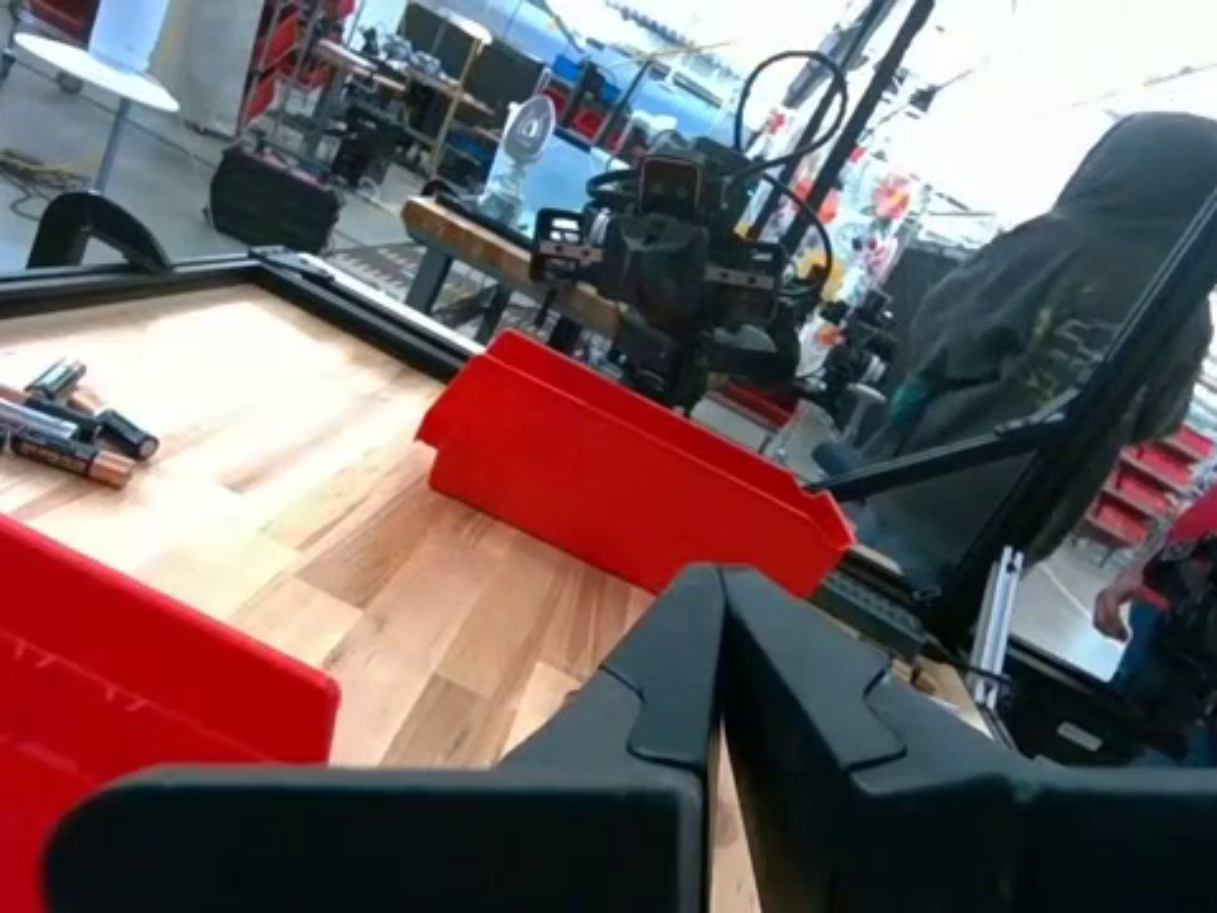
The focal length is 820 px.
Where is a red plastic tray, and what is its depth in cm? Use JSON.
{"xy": [571, 457], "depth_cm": 54.3}
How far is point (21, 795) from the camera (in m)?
0.201
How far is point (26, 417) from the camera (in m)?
0.387
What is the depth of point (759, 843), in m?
0.084
